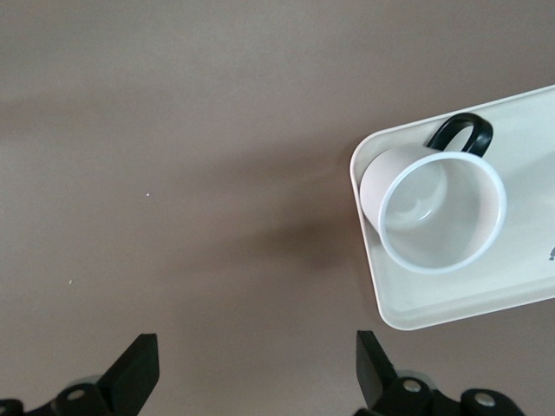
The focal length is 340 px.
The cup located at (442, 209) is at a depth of 13.1 in.
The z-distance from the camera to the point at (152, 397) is 16.0 in.
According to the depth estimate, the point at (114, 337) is 14.9 in from the camera.
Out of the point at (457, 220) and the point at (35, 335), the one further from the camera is the point at (35, 335).
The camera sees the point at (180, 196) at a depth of 13.0 in.
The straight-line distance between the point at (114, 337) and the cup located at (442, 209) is 15.0 in.
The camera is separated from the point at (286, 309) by 14.6 in.
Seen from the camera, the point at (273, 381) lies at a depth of 15.7 in.
